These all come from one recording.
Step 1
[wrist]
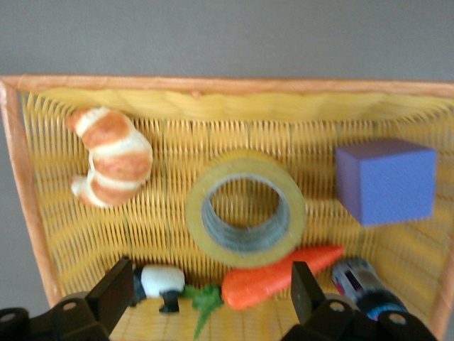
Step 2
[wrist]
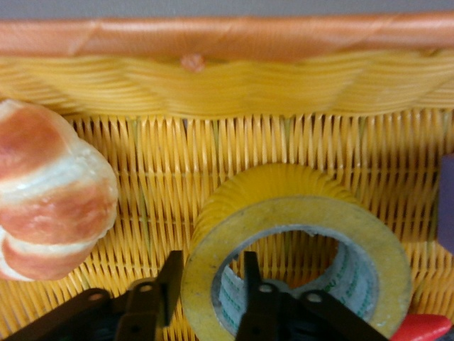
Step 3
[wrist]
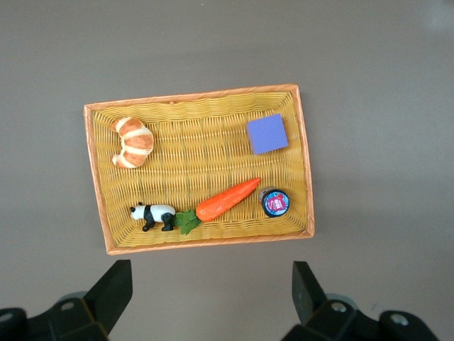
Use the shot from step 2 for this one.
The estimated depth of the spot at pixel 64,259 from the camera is 14 centimetres.
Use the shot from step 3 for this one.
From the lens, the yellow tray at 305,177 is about 50 centimetres away.
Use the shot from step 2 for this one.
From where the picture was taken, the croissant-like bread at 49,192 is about 12 centimetres away.
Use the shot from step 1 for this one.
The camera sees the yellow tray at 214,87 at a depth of 22 centimetres.
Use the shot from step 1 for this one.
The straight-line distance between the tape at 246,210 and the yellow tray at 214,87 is 15 centimetres.
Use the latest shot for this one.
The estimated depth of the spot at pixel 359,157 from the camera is 56 centimetres.
